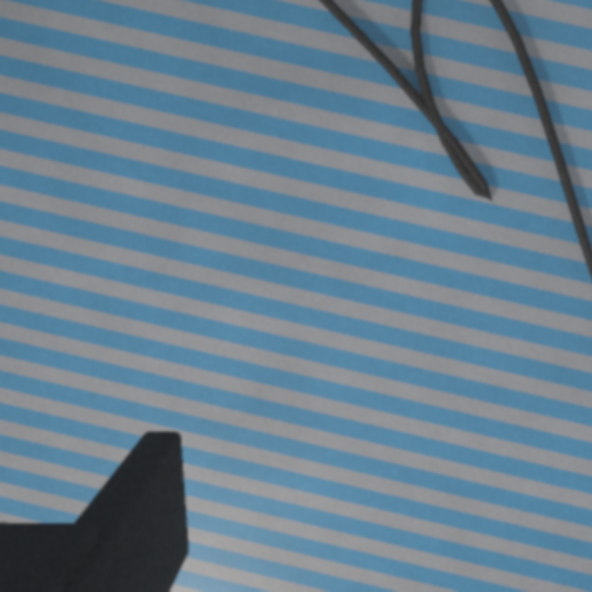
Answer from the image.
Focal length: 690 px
how far left-right is the spot at (298, 16) relative to the hand
[centimetres] left: 4.7
Is the separation between the spot at (468, 587) and the tool tip below 40 centimetres? Yes
How far past the fingertips, in the pointing direction, is the spot at (298, 16)? [centimetres] Number only. 11.6
Based on the wrist camera, what up or down move of the end effector aligns it with the spot at (298, 16)? [centimetres] up: 8.5
